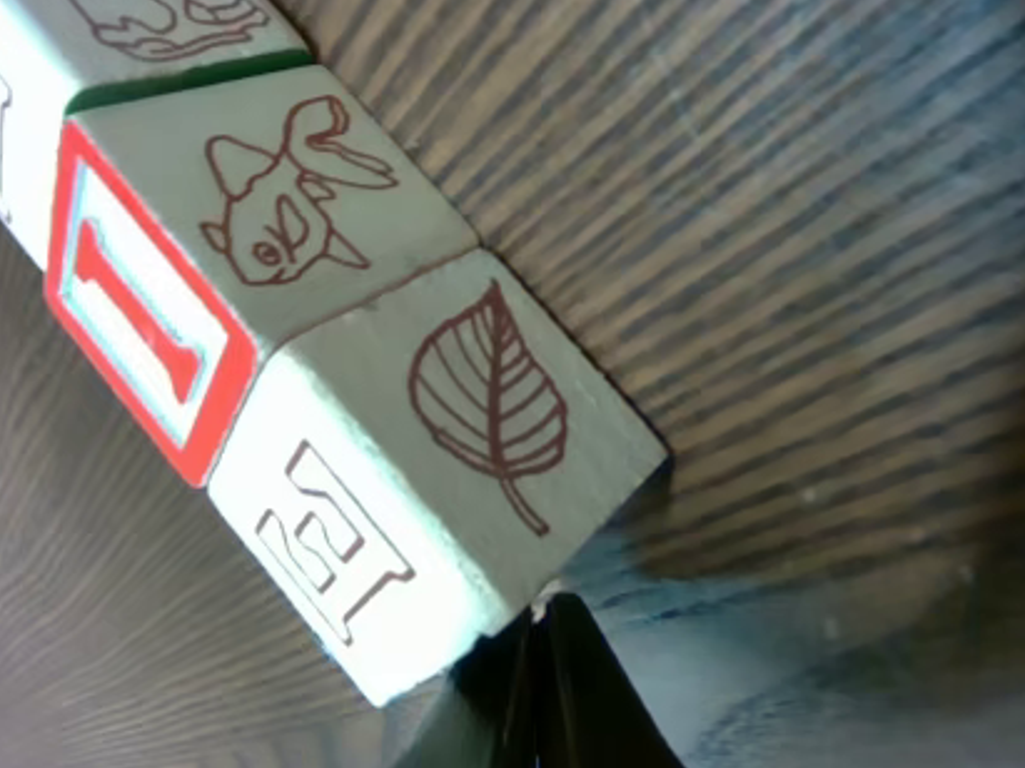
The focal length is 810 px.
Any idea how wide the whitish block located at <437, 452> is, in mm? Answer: Approx. 42 mm
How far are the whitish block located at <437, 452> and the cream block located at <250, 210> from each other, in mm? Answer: Approx. 31 mm
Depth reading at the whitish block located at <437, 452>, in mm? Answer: Approx. 75 mm
